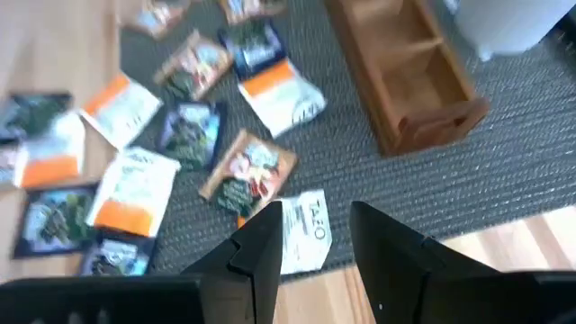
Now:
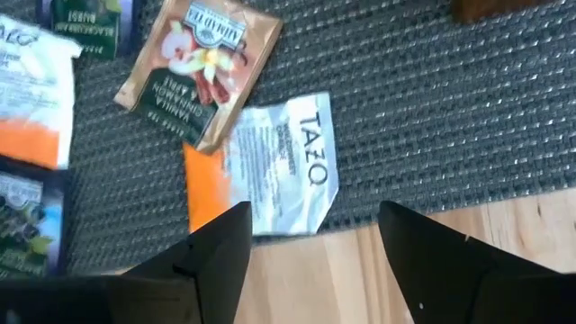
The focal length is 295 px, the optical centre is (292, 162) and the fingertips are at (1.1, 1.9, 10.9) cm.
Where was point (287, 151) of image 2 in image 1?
[302, 221]
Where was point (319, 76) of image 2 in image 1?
[317, 182]
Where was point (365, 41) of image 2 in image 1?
[340, 165]
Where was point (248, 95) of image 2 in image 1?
[278, 192]
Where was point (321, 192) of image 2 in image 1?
[322, 244]
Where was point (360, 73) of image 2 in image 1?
[338, 180]
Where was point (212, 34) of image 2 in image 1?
[260, 160]
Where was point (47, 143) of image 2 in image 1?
[145, 220]
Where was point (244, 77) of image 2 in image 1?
[277, 182]
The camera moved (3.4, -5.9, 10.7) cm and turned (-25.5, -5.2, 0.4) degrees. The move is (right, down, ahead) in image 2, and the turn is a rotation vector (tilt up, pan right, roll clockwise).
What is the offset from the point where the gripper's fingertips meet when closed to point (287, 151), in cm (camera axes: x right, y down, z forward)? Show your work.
Match in image 1: (302, 221)
Lens distortion: small
With the camera's turn undone = (302, 221) rotated by (25.5, 5.2, -0.4) degrees = (330, 87)
Shift in y = 87 − 151 = -64 px
Pixels from centre = 87 − 162 = -75 px
Depth = (focal length × move down − pixels from centre × move ahead) ÷ shift = (295 × (-5.9) − (-75) × 10.7) ÷ (-64) = (-1740.5 − (-802.5)) ÷ (-64) = -938 ÷ (-64) = 14.7 cm
Right of the camera = (x − centre x) × depth ÷ focal length = (287 − 292) × 14.7 ÷ 295 = -0.2 cm
Down from the camera = (y − centre y) × depth ÷ focal length = (151 − 162) × 14.7 ÷ 295 = -0.5 cm
Offset = (right, down, depth) − fingertips = (-0.2, -0.5, 14.7) − (1.1, 1.9, 10.9) = (-1.3, -2.4, 3.8) cm
If I closed now, would that point be between the fingertips? no
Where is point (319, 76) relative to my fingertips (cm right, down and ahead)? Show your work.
Match in image 1: (317, 182)
Lens distortion: small
With the camera's turn undone = (317, 182) rotated by (25.5, 5.2, -0.4) degrees = (347, 44)
Shift in y = 44 − 76 = -32 px
Pixels from centre = 44 − 162 = -118 px
Depth = (focal length × move down − pixels from centre × move ahead) ÷ shift = (295 × (-5.9) − (-118) × 10.7) ÷ (-32) = (-1740.5 − (-1262.6)) ÷ (-32) = -477.9 ÷ (-32) = 14.9 cm
Right of the camera = (x − centre x) × depth ÷ focal length = (319 − 292) × 14.9 ÷ 295 = 1.4 cm
Down from the camera = (y − centre y) × depth ÷ focal length = (76 − 162) × 14.9 ÷ 295 = -4.3 cm
Offset = (right, down, depth) − fingertips = (1.4, -4.3, 14.9) − (1.1, 1.9, 10.9) = (0.3, -6.2, 4.0) cm
If I closed now, would that point be between the fingertips? no
